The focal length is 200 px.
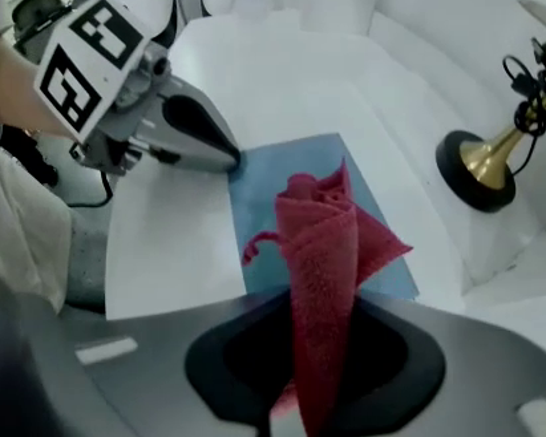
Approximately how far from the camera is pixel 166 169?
0.24 metres

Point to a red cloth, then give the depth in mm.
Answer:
(323,239), 84 mm

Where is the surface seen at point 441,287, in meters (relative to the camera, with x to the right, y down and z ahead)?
(0.165, 0.078, 0.156)

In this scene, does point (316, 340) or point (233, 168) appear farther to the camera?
point (233, 168)

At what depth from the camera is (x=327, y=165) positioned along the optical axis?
21.9 centimetres

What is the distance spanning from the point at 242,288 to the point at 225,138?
14.9 centimetres

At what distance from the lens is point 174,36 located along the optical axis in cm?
86.9

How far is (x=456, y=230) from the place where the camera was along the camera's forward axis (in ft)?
0.55

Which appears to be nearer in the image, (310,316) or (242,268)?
(310,316)

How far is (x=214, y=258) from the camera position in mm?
194

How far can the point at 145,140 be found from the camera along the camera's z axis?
15.3 cm

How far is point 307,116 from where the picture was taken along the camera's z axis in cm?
25.9

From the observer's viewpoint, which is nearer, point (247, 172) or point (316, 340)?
point (316, 340)

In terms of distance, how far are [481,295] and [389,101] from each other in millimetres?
313

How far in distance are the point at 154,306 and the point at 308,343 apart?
0.17 metres

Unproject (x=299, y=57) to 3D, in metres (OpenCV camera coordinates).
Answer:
(0.040, -0.336, 0.341)

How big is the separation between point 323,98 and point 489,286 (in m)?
0.34

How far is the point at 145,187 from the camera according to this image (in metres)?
0.24
